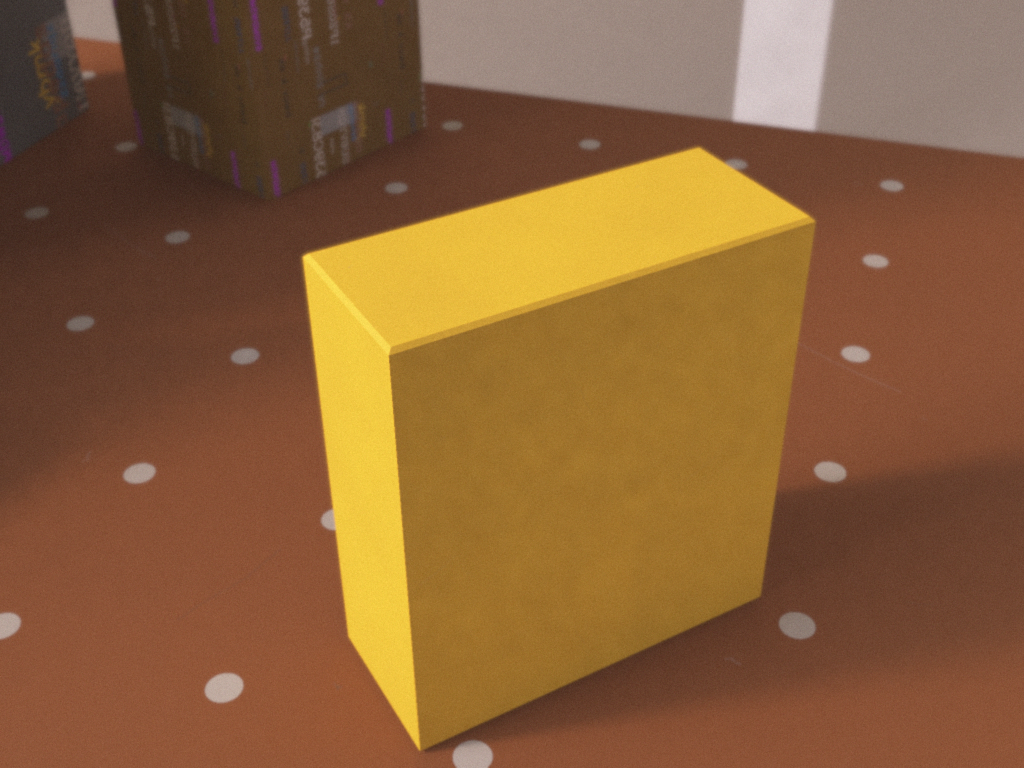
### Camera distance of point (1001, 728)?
It's 24.5 cm away.

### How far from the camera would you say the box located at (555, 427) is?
Depth: 21.4 cm.

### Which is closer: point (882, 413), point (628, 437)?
Point (628, 437) is the nearer one.

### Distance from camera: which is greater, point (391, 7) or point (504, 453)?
It's point (391, 7).

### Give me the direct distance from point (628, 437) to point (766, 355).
roughly 3.1 cm

